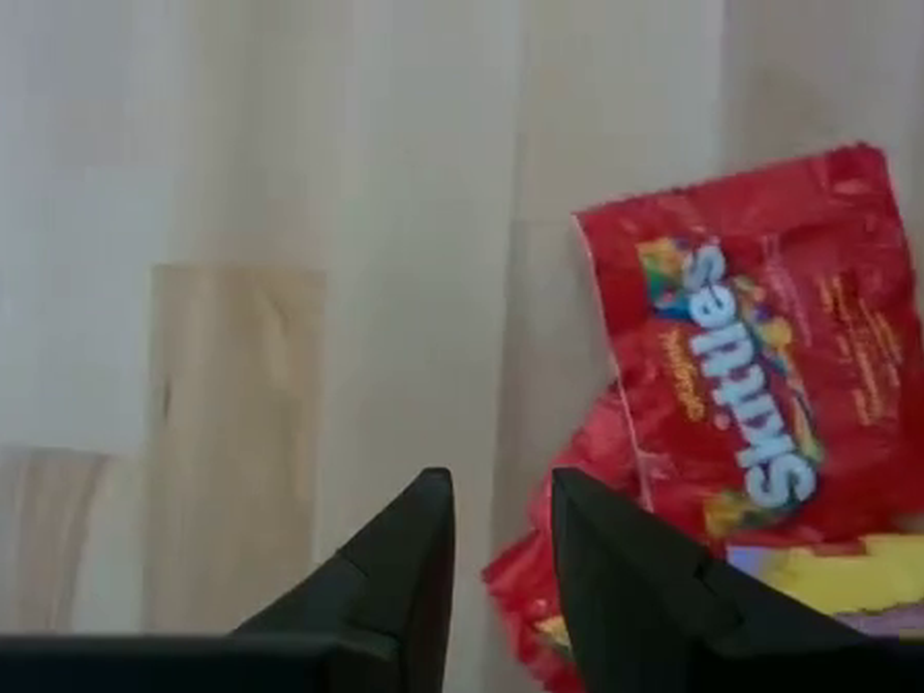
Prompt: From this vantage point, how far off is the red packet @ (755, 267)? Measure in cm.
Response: 14.6 centimetres

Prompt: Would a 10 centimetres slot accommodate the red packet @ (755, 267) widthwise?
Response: yes

